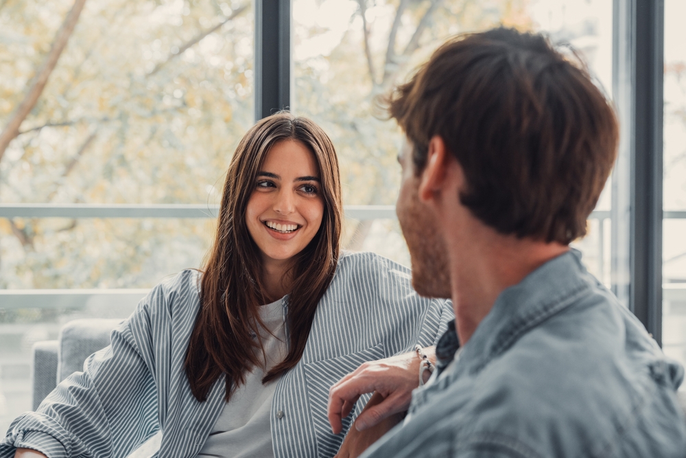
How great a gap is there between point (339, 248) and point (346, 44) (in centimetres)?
201

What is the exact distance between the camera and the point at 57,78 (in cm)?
279

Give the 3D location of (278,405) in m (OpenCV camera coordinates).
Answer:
(-0.14, 0.38, 1.17)

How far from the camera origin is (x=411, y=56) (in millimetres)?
3293

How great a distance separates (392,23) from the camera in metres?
3.22

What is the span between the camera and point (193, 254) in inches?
115

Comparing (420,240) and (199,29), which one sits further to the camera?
(199,29)

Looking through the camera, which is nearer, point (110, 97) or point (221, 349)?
point (221, 349)

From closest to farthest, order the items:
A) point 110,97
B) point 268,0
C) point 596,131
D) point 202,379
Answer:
point 596,131, point 202,379, point 268,0, point 110,97

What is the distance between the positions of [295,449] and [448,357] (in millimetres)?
534

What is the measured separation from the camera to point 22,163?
278 cm

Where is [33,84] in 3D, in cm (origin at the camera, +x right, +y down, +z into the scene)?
(-159, -74, 278)

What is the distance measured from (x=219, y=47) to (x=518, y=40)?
2479 millimetres

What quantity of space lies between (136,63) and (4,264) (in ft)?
3.97

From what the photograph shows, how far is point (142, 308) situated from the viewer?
4.41ft

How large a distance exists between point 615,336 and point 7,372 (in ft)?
8.47

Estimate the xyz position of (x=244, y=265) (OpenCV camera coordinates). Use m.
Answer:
(-0.25, 0.09, 1.37)

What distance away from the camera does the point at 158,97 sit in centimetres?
283

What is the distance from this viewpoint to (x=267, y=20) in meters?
1.86

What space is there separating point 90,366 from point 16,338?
138 centimetres

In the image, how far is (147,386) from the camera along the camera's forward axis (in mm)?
1351

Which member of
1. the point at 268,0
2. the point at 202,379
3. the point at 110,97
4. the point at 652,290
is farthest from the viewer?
the point at 110,97

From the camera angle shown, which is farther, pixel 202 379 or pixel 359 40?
pixel 359 40
